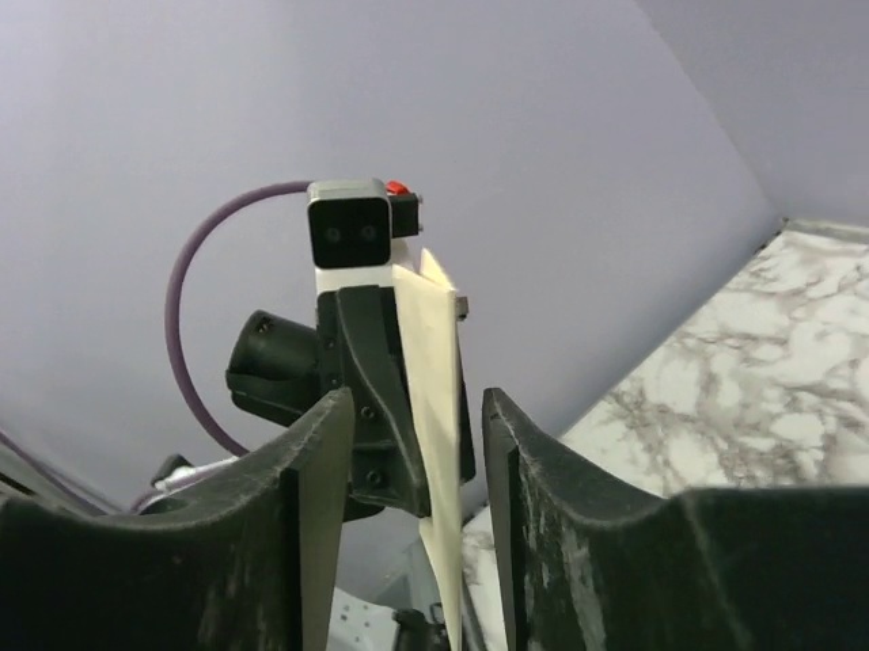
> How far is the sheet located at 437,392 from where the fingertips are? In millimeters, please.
6 millimeters.
